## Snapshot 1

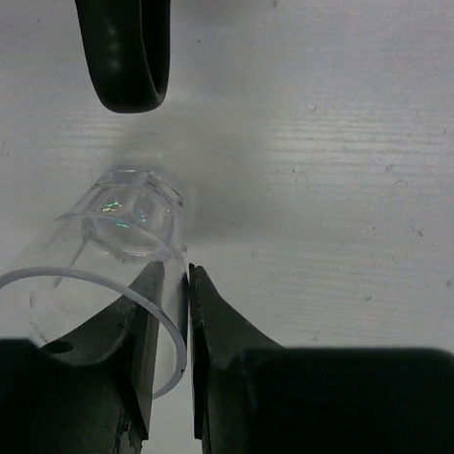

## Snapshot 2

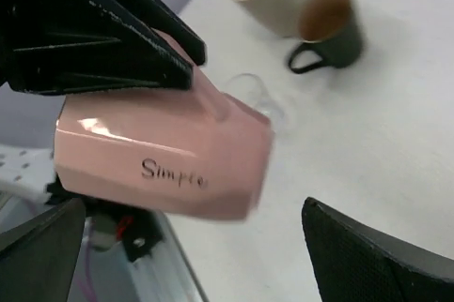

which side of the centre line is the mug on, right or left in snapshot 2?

right

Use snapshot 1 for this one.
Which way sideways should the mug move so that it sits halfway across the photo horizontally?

right

